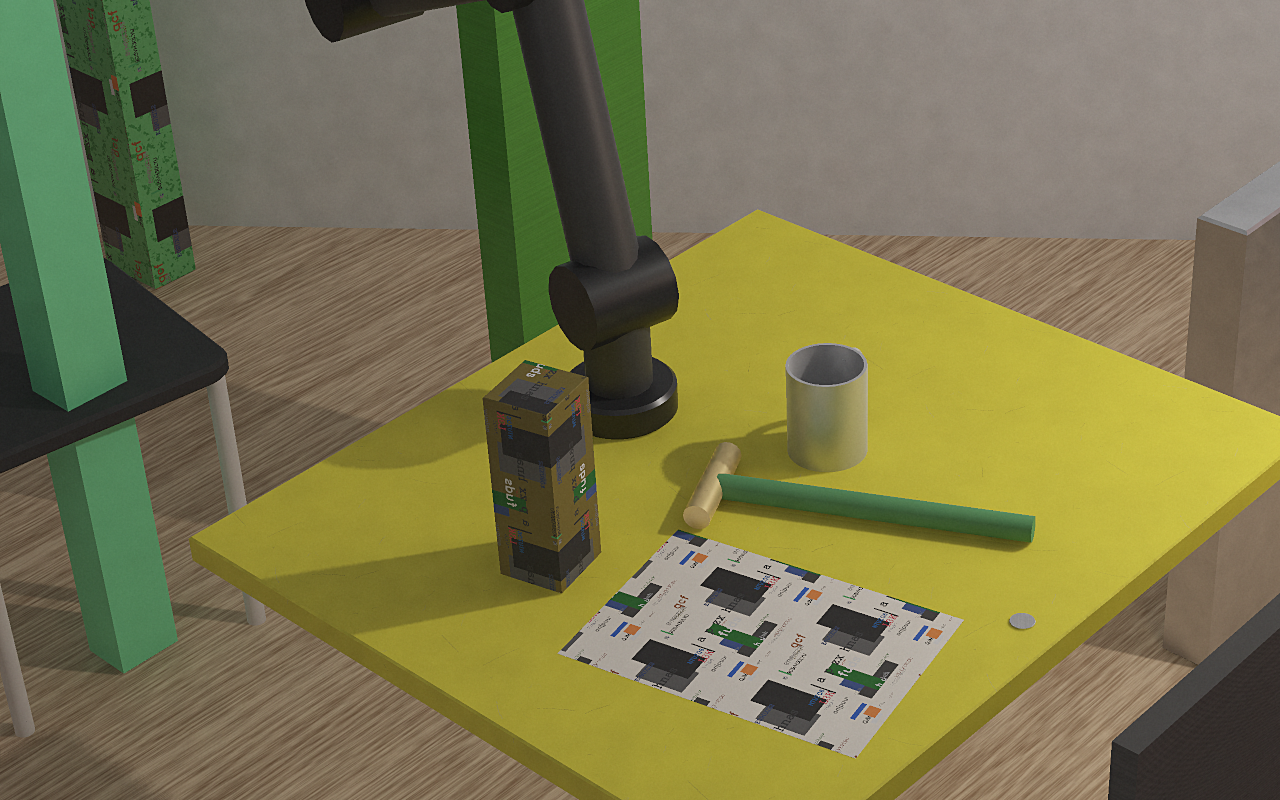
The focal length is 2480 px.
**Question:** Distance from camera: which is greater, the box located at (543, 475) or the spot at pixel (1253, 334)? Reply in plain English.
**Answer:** I think the spot at pixel (1253, 334).

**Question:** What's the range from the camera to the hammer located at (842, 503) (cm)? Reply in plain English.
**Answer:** Roughly 234cm.

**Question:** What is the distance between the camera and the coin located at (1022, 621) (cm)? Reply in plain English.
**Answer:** Approximately 221cm.

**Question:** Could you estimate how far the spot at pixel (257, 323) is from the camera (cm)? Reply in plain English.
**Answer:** The camera is 443cm from the spot at pixel (257, 323).

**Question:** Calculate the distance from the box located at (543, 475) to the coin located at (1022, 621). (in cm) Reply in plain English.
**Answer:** It's about 45cm.

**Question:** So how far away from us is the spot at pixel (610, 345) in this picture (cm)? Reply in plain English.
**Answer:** 245cm or so.

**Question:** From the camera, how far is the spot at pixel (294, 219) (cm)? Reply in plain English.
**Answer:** 471cm from the camera.

